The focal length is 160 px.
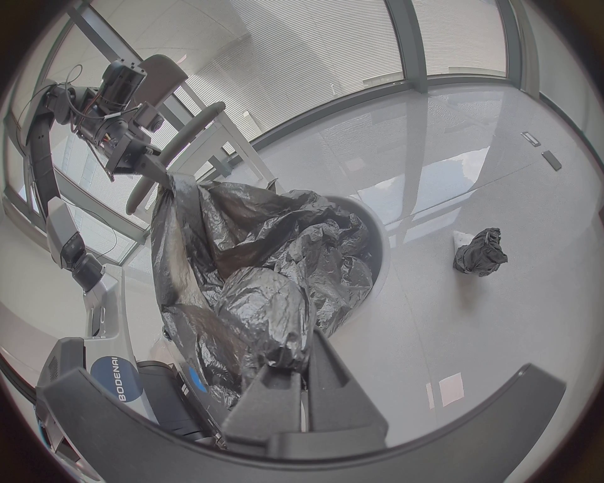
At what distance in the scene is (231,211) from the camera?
0.155 metres

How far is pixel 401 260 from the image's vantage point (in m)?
0.372

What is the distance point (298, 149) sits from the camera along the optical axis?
0.794 m

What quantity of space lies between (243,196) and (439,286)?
1.427 ft

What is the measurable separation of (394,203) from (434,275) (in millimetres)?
238

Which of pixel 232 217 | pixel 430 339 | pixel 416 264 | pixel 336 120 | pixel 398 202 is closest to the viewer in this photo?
pixel 232 217

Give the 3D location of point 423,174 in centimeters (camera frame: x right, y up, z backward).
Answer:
(40.5, 22.8, -43.7)

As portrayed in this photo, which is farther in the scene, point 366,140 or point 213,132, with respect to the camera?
point 366,140

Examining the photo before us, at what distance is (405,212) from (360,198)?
154 millimetres

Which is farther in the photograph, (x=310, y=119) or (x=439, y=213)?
(x=310, y=119)

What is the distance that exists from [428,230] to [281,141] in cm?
94.3

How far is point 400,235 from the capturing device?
1.311 feet

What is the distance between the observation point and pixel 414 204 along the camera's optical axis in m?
0.415

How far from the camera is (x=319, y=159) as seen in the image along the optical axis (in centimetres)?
68.3

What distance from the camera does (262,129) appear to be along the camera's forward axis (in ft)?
3.010

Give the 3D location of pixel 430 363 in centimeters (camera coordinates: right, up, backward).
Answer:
(27.7, -26.0, -24.0)

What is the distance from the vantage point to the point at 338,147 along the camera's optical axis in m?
0.667

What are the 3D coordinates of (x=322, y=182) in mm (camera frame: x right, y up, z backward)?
(81, 235, -610)

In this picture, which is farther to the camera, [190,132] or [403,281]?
[403,281]

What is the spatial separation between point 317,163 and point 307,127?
0.402 metres

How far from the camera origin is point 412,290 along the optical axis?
0.329m

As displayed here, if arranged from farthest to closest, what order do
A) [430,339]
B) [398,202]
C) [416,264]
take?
1. [398,202]
2. [416,264]
3. [430,339]

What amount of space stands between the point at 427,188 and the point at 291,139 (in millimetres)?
792
